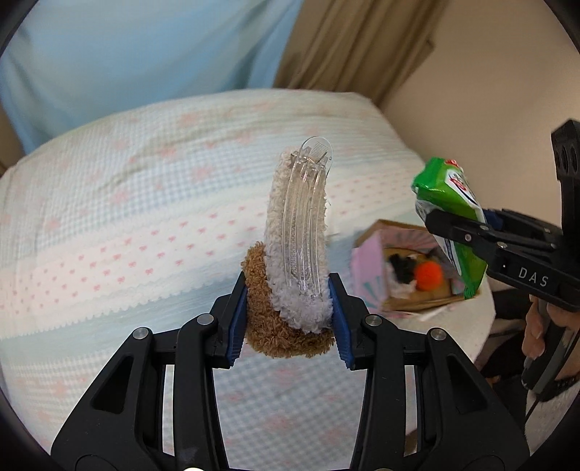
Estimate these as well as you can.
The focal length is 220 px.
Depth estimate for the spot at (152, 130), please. Depth: 458 mm.
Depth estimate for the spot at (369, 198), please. Depth: 553 mm.
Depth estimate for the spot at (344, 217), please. Depth: 498 mm.
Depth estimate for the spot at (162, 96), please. Depth: 585 mm.
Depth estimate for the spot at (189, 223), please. Depth: 394 mm.
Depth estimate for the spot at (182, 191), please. Depth: 422 mm.
